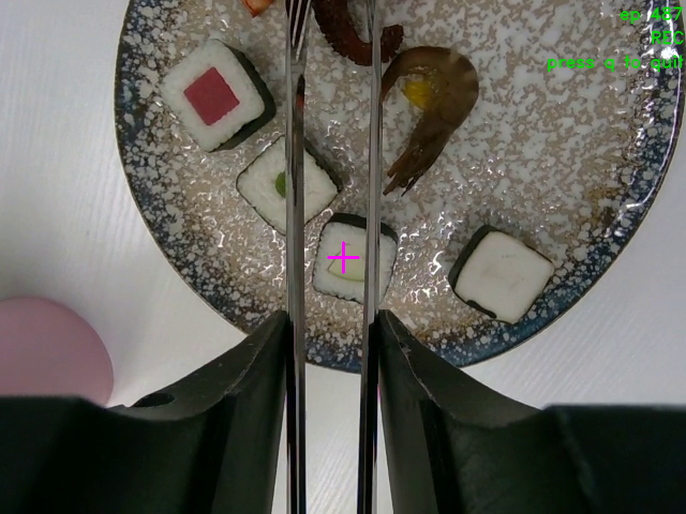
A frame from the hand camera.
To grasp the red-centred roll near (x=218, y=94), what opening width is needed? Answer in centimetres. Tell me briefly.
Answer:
Close to 4.3cm.
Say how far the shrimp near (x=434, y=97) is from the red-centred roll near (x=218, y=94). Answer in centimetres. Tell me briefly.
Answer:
It's about 10.5cm.
